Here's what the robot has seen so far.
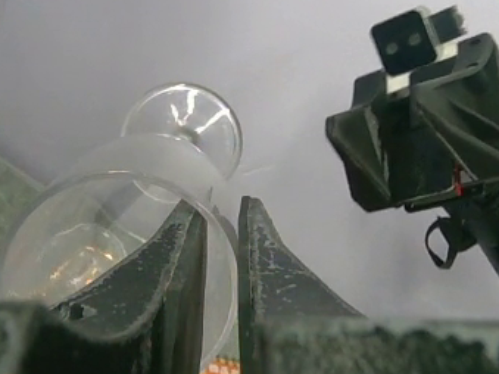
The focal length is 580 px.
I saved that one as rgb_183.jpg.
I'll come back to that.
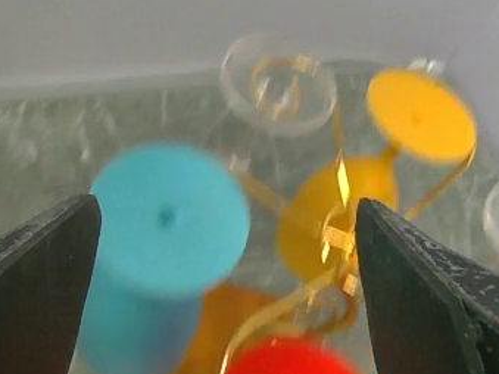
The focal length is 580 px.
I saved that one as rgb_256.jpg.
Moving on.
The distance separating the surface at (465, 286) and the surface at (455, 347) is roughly 12 millimeters.
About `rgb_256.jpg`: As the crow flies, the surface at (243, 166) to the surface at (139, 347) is 422 millimeters.
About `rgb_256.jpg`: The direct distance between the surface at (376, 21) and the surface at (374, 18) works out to 6 millimeters.
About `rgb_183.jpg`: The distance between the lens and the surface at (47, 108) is 922 millimeters.
